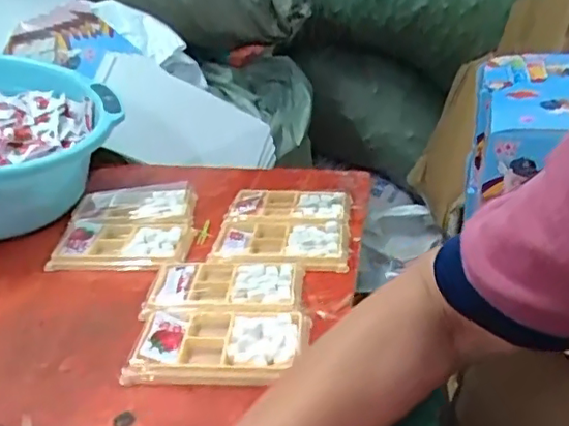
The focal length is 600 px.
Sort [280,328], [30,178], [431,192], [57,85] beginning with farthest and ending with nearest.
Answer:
[431,192] > [57,85] > [30,178] > [280,328]

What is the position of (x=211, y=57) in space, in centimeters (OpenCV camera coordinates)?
(-12.0, -25.6, 99.0)

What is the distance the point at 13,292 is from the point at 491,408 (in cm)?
52.3

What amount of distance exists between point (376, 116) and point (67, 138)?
79.4 cm

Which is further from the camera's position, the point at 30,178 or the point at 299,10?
the point at 299,10

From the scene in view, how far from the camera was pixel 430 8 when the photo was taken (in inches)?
46.66

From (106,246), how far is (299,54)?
2.036 feet

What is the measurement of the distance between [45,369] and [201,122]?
509 mm

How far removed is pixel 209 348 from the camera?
463mm

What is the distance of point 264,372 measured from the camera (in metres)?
0.429

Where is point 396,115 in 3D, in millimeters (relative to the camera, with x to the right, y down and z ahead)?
(253, -220, 1357)

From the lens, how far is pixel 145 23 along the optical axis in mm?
877

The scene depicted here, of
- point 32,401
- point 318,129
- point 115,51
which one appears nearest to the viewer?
point 32,401

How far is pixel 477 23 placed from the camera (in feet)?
3.846

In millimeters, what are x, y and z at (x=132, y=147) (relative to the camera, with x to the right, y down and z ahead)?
(-222, -96, 877)

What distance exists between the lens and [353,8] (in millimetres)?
1134

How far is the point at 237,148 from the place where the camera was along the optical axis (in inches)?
36.26

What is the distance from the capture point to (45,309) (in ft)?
1.709

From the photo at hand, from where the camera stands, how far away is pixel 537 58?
771mm

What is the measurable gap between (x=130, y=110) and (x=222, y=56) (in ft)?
0.889

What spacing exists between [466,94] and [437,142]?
10.3cm

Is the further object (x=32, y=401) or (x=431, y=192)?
(x=431, y=192)

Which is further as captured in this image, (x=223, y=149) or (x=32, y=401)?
(x=223, y=149)
